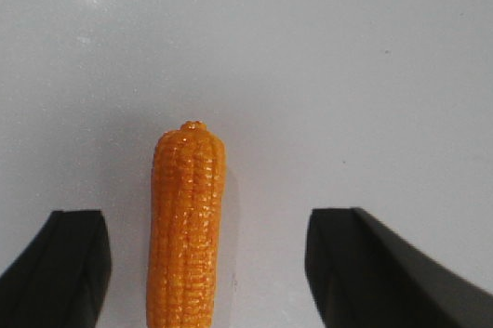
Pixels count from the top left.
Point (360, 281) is 21 centimeters above the tabletop.
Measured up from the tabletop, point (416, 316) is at 22 centimeters.
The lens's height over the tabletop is 30 centimeters.
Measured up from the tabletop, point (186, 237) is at 4 centimeters.
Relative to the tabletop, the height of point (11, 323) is 22 centimeters.
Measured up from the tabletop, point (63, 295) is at 21 centimeters.
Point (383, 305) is 21 centimeters above the tabletop.
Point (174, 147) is 4 centimeters above the tabletop.
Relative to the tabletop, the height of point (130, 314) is 0 centimeters.
